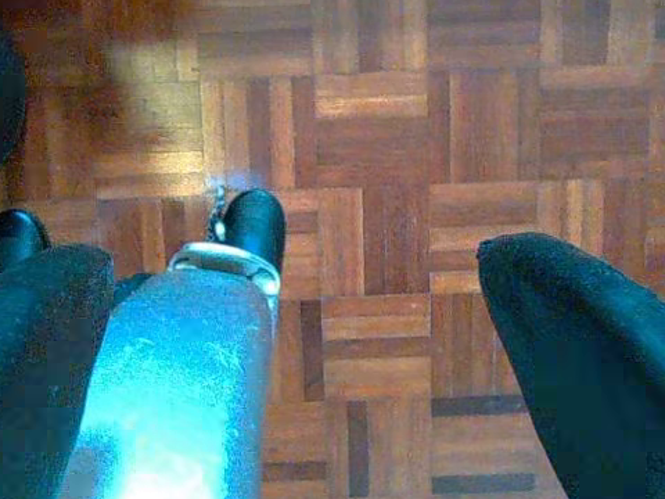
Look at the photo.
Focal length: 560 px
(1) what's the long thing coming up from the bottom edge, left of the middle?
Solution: it's a shiny, pale blue and silvery tube-like object with a whitish band around its far end, but i can't tell exactly what it is.
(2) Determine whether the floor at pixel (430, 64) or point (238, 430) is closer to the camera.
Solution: point (238, 430)
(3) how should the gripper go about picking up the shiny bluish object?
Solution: close the fingers gently around its sides and keep a steady hold, since its surface looks smooth and could slip.
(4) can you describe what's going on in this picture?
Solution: the camera is looking down at a wooden parquet floor laid in a checkered pattern of small strips. dark gripper-like fingers come in from the lower left and right, and a shiny bluish object with a pale band sits on the left side. there are also some dark rounded shapes along the left edge.
